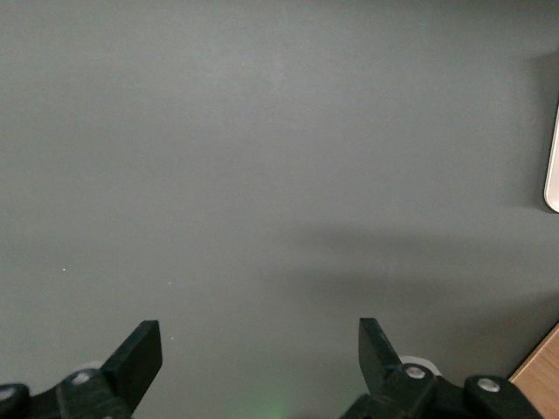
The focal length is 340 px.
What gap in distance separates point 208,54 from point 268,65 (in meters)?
0.094

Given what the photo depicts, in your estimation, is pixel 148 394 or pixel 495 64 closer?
pixel 495 64

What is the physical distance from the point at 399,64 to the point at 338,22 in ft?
0.354

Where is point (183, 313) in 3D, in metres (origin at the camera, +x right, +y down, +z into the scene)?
(-0.179, 0.182, 0.618)

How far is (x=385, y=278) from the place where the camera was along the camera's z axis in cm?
56.6

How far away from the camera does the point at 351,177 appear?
0.535 meters

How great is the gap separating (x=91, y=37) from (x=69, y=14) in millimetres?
44

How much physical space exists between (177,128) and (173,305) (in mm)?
315

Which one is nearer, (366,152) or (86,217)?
(366,152)

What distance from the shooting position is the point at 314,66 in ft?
1.656

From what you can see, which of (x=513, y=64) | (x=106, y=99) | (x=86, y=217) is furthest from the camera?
(x=86, y=217)

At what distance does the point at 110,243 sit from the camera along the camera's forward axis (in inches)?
23.59

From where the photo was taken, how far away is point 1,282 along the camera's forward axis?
638 millimetres

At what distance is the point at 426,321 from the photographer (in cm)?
57.5

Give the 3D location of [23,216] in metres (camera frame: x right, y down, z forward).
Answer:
(-0.463, 0.004, 0.602)

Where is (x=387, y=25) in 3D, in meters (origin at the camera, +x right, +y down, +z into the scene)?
(0.152, -0.272, 0.486)

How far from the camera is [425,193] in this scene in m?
0.530

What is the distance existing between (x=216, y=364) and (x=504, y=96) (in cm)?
65.4

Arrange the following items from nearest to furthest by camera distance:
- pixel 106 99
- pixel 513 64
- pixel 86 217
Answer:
pixel 513 64 < pixel 106 99 < pixel 86 217

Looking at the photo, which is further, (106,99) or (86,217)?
(86,217)

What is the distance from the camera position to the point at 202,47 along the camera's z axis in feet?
1.682

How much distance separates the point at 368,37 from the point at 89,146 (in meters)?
0.475

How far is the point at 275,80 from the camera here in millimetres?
514
